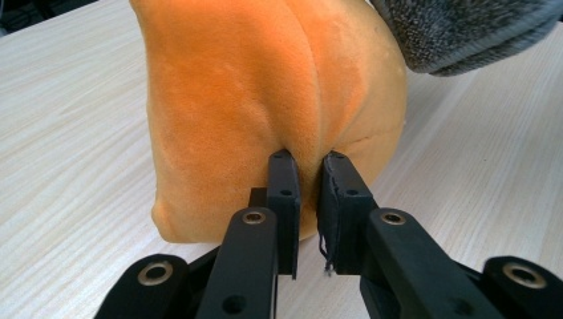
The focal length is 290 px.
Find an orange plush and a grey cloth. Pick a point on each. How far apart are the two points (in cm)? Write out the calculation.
Orange plush: pixel (276, 73), depth ≈ 10.3 cm
Grey cloth: pixel (456, 35), depth ≈ 13.6 cm
Difference in the image plane ≈ 8.9 cm
Depth difference = 13.6 - 10.3 = 3.3 cm
Distance = √(difference in the image plane² + depth difference²) = √(8.9² + 3.3²) = 9.5 cm
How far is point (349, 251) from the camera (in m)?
0.08
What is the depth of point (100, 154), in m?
0.21
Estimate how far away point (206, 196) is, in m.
0.10
